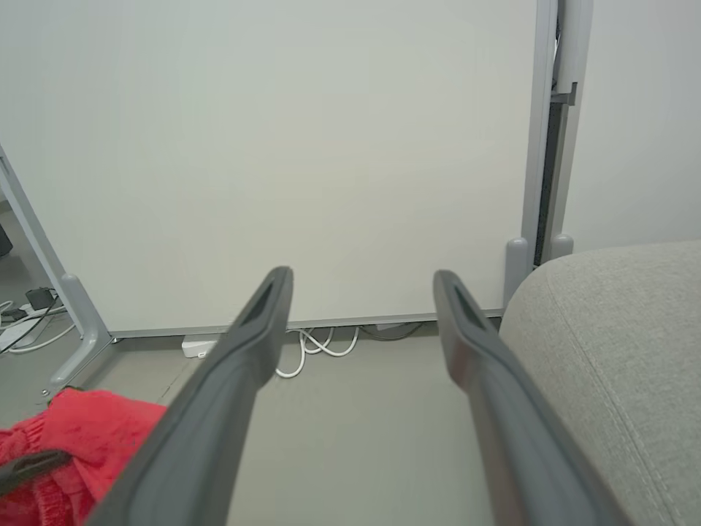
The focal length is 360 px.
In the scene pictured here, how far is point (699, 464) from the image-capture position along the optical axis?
0.574ft

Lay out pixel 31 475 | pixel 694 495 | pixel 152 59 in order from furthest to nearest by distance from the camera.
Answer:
pixel 152 59 > pixel 31 475 > pixel 694 495

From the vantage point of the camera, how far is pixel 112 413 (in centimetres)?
24.3

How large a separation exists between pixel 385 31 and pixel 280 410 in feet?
2.215

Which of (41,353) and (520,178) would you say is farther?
(41,353)

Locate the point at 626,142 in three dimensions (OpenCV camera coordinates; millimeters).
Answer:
(450, -197, 551)

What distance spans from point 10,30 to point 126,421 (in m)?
0.720

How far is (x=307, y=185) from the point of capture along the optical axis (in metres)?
0.649

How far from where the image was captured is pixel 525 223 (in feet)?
2.101

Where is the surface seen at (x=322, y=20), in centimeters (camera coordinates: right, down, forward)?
(-4.3, -35.9, 52.2)

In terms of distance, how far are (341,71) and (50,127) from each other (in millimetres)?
541

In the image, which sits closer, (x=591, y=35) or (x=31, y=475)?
(x=31, y=475)

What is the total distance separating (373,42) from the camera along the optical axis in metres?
0.528

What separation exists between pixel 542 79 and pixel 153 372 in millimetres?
978

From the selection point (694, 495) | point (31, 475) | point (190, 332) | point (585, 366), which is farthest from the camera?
point (190, 332)

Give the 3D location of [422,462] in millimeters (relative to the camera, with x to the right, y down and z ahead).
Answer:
(113, 316, 558)

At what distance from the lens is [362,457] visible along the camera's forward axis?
1.912ft

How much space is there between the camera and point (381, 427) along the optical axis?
2.055 ft

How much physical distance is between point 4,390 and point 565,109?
1.343 m

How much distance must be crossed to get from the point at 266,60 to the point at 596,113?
1.727 ft

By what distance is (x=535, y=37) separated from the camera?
50.0cm

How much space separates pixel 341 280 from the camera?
0.740m

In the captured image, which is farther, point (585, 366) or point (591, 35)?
point (591, 35)
